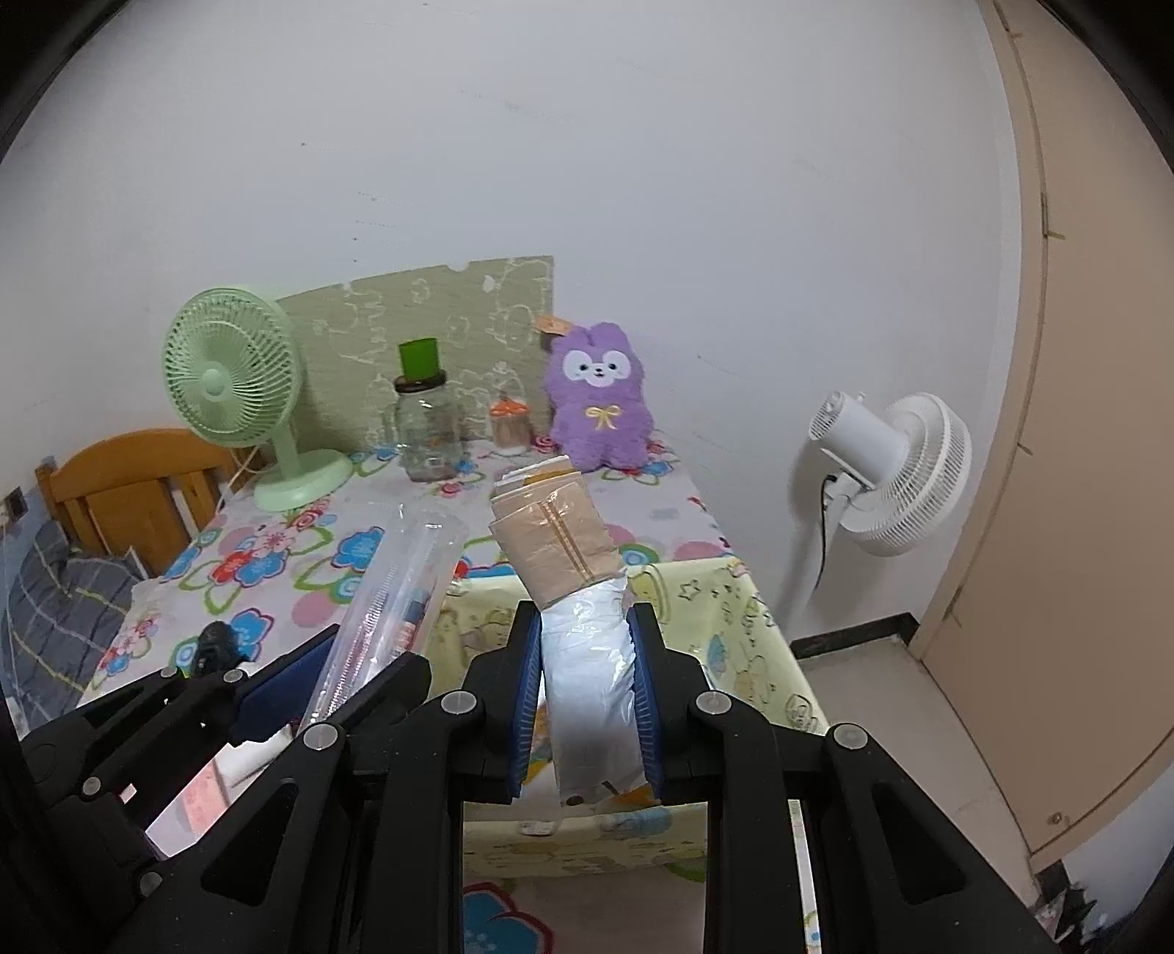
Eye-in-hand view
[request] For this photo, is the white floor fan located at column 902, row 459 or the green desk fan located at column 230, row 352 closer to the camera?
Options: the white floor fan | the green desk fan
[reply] the green desk fan
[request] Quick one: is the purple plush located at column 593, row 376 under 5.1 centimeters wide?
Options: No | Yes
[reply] No
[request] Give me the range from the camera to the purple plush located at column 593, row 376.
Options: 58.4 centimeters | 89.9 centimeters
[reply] 58.4 centimeters
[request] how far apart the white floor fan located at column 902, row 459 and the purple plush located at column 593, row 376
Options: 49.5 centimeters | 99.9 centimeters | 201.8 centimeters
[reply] 49.5 centimeters
